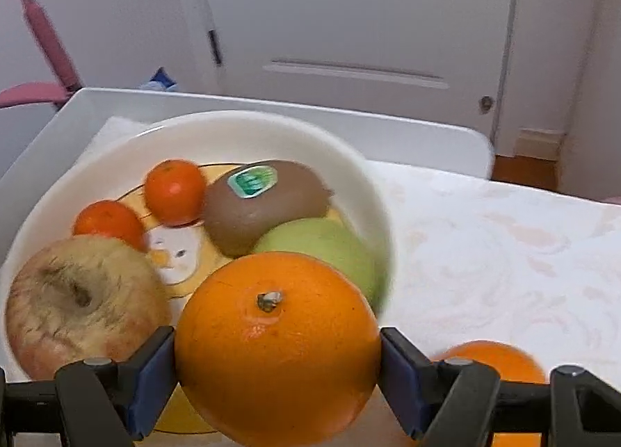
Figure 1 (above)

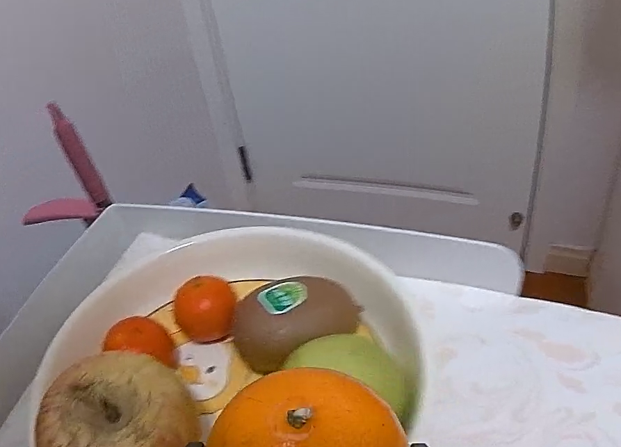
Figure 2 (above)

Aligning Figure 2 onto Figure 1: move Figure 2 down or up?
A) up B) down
A) up
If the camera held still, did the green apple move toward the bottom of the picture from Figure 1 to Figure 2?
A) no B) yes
B) yes
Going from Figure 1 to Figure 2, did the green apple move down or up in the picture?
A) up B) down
B) down
